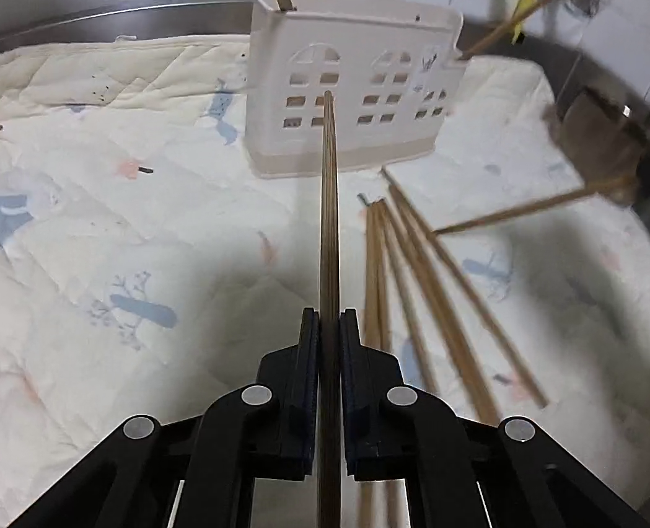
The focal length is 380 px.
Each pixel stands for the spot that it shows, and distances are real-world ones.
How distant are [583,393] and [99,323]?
0.344 meters

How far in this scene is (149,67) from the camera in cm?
28.7

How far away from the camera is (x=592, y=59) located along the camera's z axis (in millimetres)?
465

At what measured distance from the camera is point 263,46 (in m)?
0.227

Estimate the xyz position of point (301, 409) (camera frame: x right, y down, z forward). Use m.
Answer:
(-0.005, 0.031, 0.077)

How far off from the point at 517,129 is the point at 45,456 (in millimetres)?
593

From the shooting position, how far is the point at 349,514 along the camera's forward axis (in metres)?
0.173

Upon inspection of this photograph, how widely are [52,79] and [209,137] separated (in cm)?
16.8

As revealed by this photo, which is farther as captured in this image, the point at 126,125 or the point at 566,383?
the point at 126,125

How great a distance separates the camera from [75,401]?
17.7 centimetres

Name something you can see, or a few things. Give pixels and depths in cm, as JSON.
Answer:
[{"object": "cream utensil holder", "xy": [358, 115], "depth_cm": 28.8}, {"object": "quilted cloth", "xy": [92, 208], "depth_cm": 25.5}]

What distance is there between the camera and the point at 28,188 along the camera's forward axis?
0.243 meters

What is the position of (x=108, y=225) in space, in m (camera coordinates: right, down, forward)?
(-0.162, -0.025, 0.251)

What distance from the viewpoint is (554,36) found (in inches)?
18.26

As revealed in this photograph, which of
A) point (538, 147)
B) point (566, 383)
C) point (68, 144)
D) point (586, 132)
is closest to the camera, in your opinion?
point (566, 383)

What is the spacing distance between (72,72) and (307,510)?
37.7cm

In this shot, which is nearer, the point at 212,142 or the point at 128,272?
the point at 128,272

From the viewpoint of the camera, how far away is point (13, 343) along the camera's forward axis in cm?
18.4
